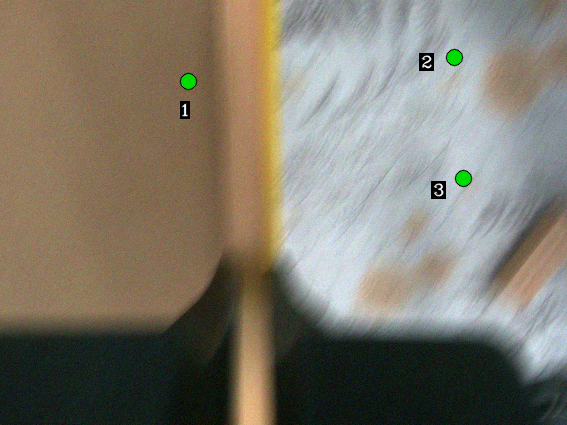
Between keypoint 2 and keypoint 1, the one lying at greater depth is keypoint 2.
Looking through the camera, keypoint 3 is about 27.9 centimetres away.
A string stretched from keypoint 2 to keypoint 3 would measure 8.3 centimetres.
